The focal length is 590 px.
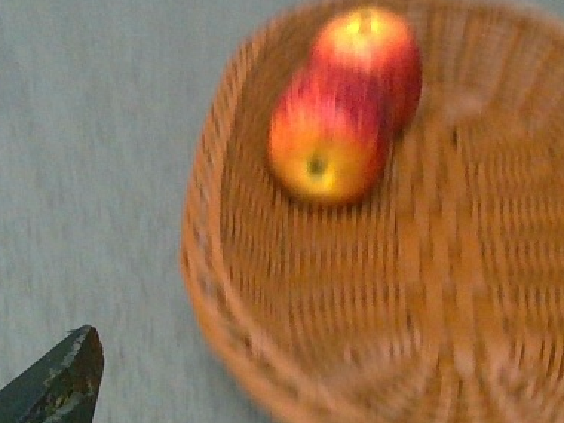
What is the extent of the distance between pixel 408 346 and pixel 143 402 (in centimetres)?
11.6

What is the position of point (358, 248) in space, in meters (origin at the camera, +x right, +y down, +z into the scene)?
(0.039, 0.019, 0.302)

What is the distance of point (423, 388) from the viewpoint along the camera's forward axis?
24.5 cm

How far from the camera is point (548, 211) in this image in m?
0.324

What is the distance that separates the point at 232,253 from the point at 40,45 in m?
0.330

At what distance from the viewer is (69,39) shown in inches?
19.13

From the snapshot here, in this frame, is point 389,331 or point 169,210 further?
point 169,210

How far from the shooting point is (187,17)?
517mm

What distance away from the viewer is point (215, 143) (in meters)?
0.282

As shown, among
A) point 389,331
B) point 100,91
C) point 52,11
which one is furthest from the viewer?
point 52,11

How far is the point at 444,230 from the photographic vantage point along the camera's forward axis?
1.029 ft

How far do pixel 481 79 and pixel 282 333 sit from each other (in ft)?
0.803

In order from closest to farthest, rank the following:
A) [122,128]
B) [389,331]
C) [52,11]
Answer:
[389,331], [122,128], [52,11]

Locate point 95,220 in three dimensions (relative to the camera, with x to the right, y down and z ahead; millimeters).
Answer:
(-104, 5, 331)

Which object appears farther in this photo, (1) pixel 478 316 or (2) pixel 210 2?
(2) pixel 210 2

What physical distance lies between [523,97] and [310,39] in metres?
0.144

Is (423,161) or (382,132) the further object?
(423,161)

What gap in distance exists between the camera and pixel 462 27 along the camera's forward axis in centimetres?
39.9

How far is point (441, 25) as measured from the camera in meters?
0.402

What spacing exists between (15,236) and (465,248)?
9.43 inches

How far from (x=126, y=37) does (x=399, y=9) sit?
0.226m

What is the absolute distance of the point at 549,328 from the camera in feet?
0.873

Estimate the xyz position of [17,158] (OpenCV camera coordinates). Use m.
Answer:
(-0.166, -0.033, 0.371)
